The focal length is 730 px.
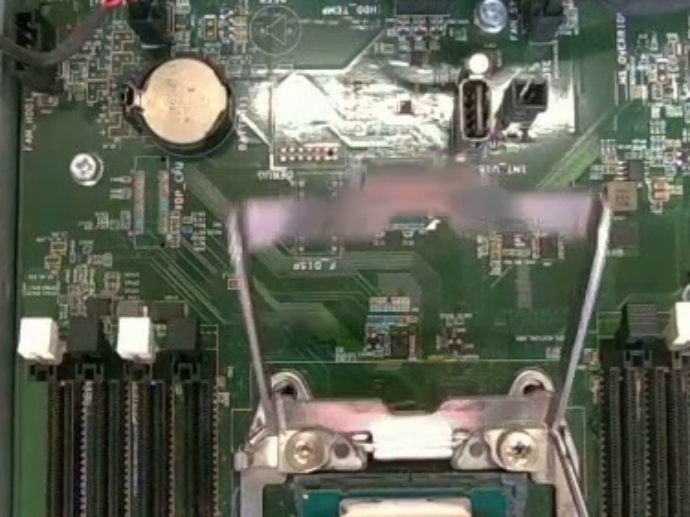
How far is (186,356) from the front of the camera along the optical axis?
155mm

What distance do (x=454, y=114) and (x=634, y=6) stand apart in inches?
1.75

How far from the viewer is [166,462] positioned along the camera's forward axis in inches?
6.30

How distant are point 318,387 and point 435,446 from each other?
29mm

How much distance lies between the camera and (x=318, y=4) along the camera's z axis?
17.5cm

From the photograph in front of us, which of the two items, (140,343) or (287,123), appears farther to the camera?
(287,123)

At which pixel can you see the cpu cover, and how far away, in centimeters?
[413,219], 16.8 centimeters

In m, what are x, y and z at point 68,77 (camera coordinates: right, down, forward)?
(-0.065, -0.042, 0.175)

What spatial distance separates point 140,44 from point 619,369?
5.25 inches

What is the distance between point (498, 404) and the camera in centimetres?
16.0

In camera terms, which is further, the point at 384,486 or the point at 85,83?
the point at 85,83

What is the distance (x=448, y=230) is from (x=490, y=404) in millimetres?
41

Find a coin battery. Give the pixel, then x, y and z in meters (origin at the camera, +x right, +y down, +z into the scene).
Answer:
(184, 103), at (-0.036, -0.035, 0.167)

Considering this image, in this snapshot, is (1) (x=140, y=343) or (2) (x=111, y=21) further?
(2) (x=111, y=21)

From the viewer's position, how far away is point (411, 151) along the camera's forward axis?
0.17 m

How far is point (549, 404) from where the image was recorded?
6.29 inches

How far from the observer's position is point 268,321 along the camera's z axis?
16.6cm

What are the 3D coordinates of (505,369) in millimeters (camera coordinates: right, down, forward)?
(36, 25, 163)

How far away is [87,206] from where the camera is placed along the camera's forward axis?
0.17m
